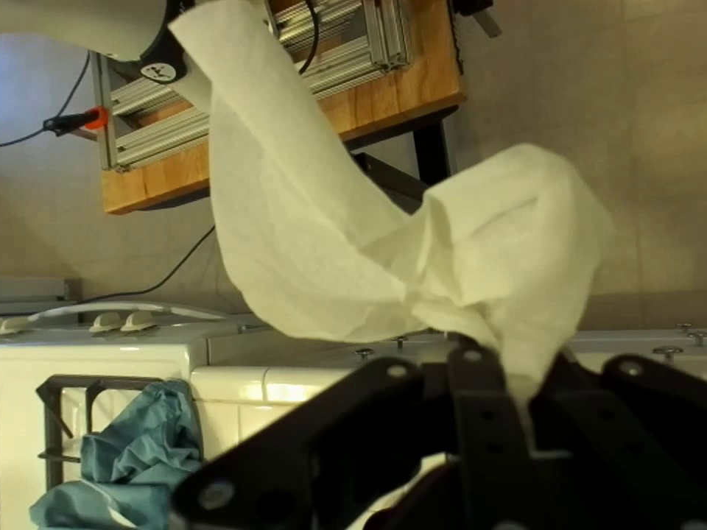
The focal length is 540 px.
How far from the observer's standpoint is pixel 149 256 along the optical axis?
87.55 inches

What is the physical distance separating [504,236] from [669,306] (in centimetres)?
139.6

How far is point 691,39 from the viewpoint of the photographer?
4.181 ft

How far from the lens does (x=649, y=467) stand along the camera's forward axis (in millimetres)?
81

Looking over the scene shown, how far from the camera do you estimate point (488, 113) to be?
150.9cm

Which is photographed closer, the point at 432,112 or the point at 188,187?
the point at 432,112

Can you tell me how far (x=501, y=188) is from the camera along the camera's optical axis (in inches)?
5.95

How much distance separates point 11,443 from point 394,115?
0.837m

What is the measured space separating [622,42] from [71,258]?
2315 millimetres

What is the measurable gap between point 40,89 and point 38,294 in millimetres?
1011

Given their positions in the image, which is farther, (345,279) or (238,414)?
(238,414)

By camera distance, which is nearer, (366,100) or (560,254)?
(560,254)

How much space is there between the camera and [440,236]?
15.5cm

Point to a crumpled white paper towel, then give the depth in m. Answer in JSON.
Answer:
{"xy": [306, 192], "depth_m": 0.155}

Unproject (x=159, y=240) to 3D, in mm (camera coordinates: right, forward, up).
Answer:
(-770, 2198, 98)

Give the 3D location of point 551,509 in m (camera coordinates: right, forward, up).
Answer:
(0.028, 0.075, -0.035)

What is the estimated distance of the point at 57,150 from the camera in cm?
254.7

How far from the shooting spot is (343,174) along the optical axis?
0.159 metres
